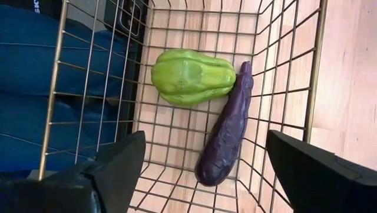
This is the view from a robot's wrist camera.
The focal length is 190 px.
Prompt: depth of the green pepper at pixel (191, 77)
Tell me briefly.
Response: The depth is 22.0 centimetres.

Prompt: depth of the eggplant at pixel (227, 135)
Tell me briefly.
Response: The depth is 22.7 centimetres.

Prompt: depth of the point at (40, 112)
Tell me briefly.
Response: The depth is 38.9 centimetres.

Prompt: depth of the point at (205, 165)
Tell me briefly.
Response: The depth is 23.0 centimetres.

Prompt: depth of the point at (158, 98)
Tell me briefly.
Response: The depth is 28.6 centimetres.

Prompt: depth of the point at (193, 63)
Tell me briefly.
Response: The depth is 22.1 centimetres.

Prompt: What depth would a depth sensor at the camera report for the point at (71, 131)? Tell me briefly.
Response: Depth: 36.2 centimetres.

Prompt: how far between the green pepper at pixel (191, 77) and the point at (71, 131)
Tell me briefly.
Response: That's roughly 27.9 centimetres.

